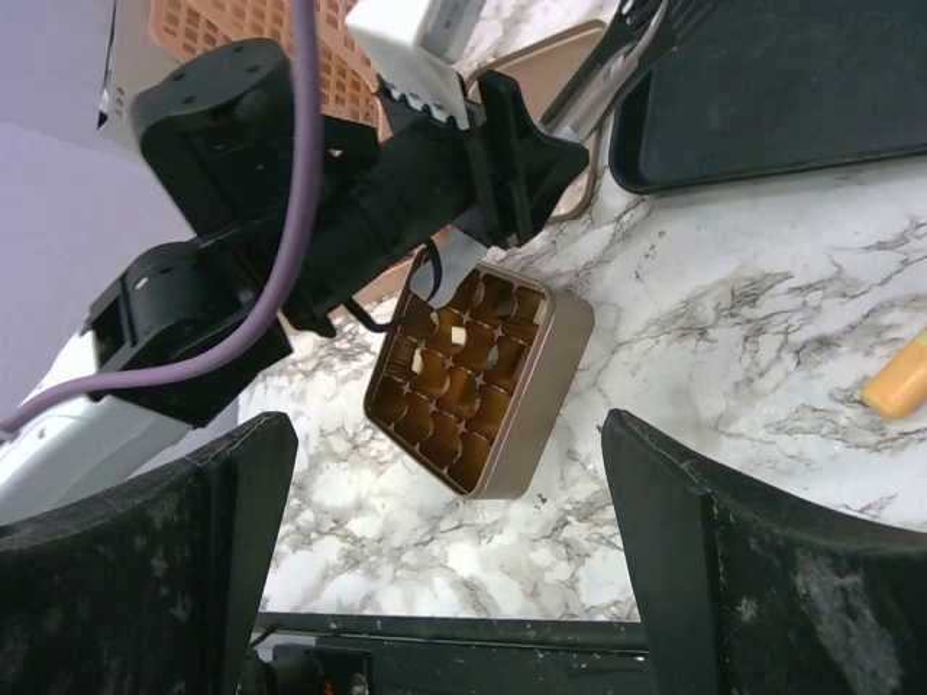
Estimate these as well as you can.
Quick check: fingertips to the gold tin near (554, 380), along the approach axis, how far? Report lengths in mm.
About 193 mm.
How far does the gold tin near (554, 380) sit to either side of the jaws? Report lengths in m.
Right: 0.075 m.
